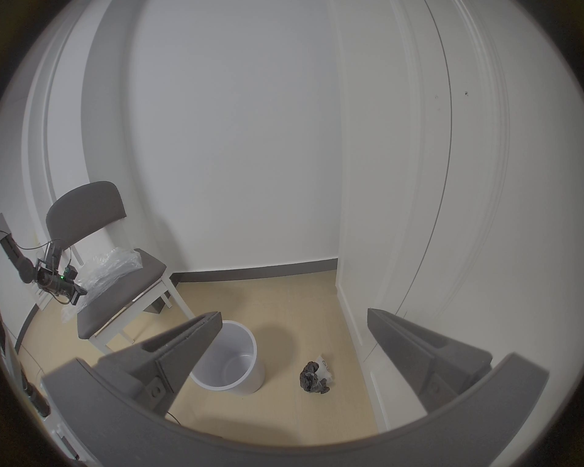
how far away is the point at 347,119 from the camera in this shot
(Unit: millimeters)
389 mm
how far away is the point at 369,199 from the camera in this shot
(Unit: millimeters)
359 mm
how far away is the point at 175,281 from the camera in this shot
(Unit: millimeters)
940 mm
